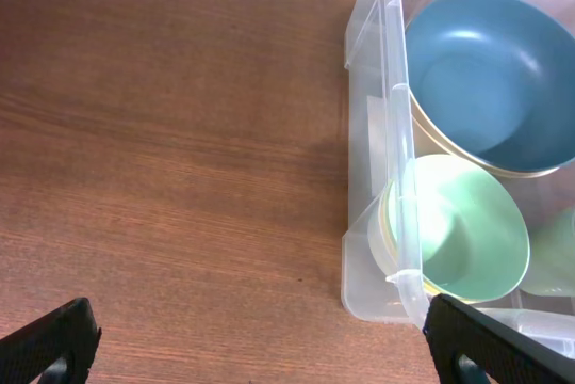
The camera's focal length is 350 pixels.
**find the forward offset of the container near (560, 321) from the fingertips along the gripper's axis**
79 mm.

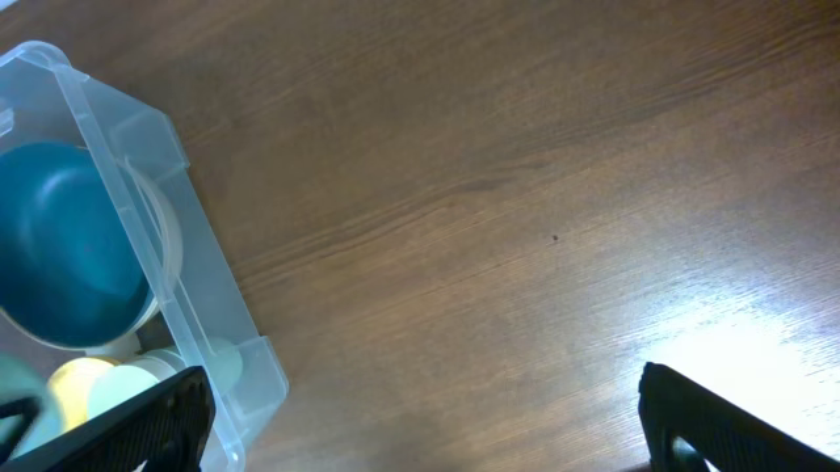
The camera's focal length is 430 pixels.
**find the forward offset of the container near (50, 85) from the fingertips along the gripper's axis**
309 mm.

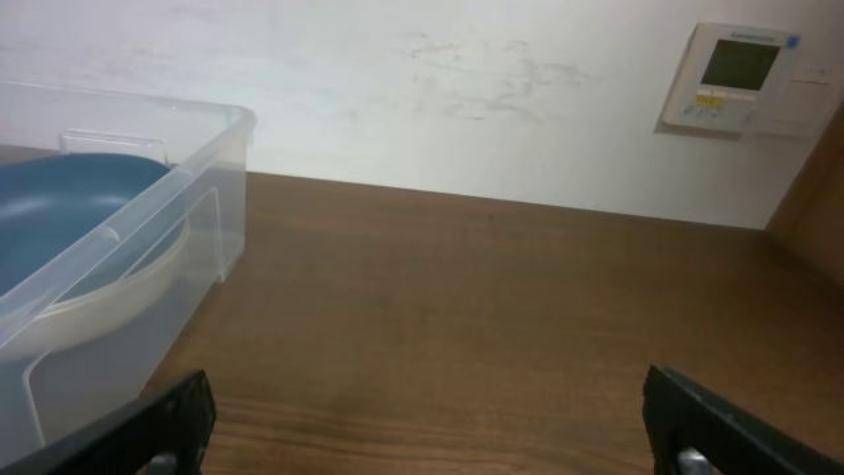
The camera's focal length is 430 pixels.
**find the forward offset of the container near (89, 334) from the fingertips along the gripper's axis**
93 mm.

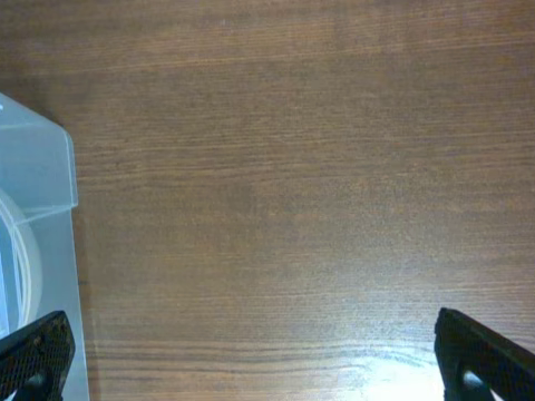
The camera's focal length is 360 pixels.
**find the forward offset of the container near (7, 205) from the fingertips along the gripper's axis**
114 mm.

